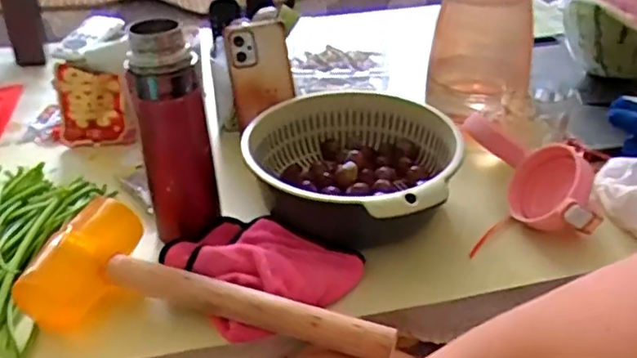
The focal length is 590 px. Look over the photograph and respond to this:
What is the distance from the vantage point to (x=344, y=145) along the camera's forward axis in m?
0.736

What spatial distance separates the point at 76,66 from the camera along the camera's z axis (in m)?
0.752

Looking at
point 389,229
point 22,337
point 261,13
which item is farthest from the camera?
point 261,13

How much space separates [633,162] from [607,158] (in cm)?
6.5

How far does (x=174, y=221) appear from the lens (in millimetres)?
598

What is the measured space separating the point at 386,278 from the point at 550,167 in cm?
21.0

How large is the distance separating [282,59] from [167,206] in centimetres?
23.6

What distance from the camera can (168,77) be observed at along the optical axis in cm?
51.5

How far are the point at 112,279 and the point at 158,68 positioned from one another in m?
0.188

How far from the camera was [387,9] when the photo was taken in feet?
4.260

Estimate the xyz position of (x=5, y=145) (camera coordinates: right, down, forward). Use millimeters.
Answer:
(-417, -45, 789)

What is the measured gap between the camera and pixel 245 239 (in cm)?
58.7

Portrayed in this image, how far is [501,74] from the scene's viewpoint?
0.828m

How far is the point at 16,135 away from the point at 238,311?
49.2cm

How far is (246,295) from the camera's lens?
490mm

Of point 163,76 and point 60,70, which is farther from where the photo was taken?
point 60,70

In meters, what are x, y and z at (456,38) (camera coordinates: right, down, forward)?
(0.170, -0.174, 0.733)

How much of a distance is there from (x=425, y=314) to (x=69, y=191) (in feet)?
1.250

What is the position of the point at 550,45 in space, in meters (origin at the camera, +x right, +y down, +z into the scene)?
(0.419, -0.242, 1.074)

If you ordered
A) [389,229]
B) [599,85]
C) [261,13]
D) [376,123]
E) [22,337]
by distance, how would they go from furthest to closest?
[599,85] → [261,13] → [376,123] → [389,229] → [22,337]

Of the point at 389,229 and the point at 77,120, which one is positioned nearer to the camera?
the point at 389,229

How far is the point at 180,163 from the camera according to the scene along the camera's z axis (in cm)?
56.2

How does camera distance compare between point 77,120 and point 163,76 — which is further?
point 77,120
